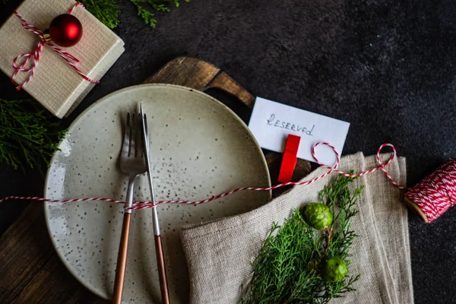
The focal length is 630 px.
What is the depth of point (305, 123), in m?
0.607
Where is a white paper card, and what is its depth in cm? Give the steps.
Position in the image: (297, 125)
Edge pixels: (250, 117), (343, 143)
Apparent size = √((343 − 250)² + (143 − 117)²) = 97 px
True size ≈ 9.3 cm
Distance = focal length × true size / apparent size = 630 × 9.3 / 97 = 60.4 cm
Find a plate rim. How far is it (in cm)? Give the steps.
Position in the image: (90, 109)
Edge pixels: (47, 227), (216, 99)
Apparent size = √((216 − 47)² + (227 − 99)²) = 212 px
True size ≈ 18.9 cm
Distance = focal length × true size / apparent size = 630 × 18.9 / 212 = 56.2 cm
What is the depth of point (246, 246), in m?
0.556
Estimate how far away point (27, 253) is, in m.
0.578
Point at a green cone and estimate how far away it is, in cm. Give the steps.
Position in the image: (318, 216)
Edge pixels: (305, 208), (331, 223)
Apparent size = √((331 − 305)² + (223 − 208)²) = 30 px
True size ≈ 2.7 cm
Distance = focal length × true size / apparent size = 630 × 2.7 / 30 = 56.7 cm
